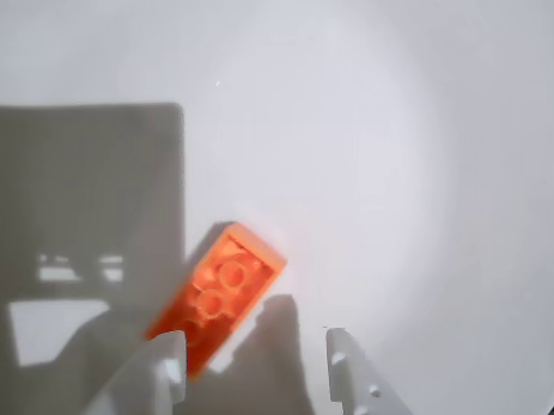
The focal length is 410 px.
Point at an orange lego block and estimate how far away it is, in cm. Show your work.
Position in the image: (218, 294)
Endpoints: (191, 280), (242, 321)
Apparent span = √((242 − 191)² + (321 − 280)²) = 65 px
Real span ≈ 1.8 cm
Distance = focal length × real span / apparent span = 410 × 1.8 / 65 = 11.4 cm
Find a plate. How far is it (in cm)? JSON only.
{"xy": [426, 61], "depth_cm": 12.0}
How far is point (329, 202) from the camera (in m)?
0.125
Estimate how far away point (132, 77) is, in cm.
13.5
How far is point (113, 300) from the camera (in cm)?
12.7
